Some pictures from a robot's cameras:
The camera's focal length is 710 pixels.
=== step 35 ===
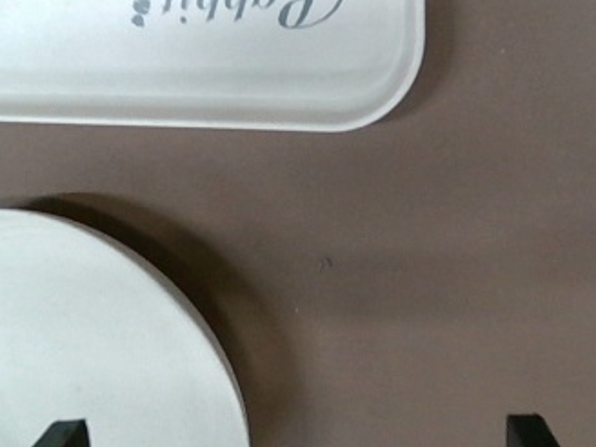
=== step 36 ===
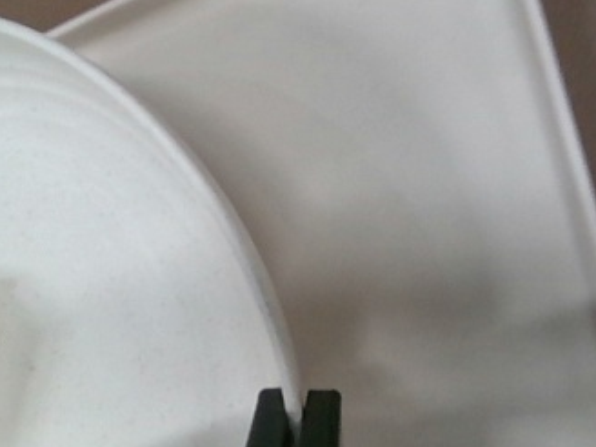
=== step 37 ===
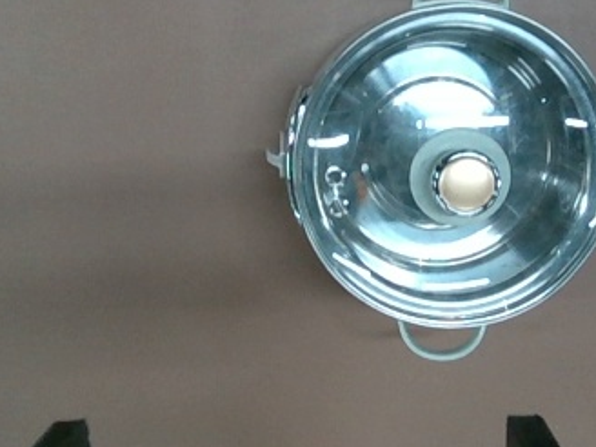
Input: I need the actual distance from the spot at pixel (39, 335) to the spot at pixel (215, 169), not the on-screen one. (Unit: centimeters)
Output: about 23.7 centimeters
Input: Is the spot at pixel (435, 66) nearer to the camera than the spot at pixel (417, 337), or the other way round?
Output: the spot at pixel (435, 66)
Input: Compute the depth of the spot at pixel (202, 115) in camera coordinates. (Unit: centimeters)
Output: about 64.4 centimeters
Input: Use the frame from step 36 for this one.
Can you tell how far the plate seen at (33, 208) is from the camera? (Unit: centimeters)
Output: about 20.5 centimeters
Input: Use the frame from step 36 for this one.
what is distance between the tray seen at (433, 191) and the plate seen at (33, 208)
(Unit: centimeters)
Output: about 11.2 centimeters
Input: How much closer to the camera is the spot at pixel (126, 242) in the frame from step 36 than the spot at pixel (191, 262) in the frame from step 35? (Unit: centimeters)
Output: 11.0 centimeters
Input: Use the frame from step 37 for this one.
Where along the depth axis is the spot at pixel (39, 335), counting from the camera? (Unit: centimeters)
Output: about 70.0 centimeters
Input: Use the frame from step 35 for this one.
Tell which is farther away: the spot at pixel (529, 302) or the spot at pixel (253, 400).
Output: the spot at pixel (253, 400)
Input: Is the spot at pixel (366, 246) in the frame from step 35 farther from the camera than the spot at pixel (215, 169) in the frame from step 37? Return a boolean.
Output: false
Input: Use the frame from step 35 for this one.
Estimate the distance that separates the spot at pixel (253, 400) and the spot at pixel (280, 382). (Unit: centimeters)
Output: about 1.8 centimeters
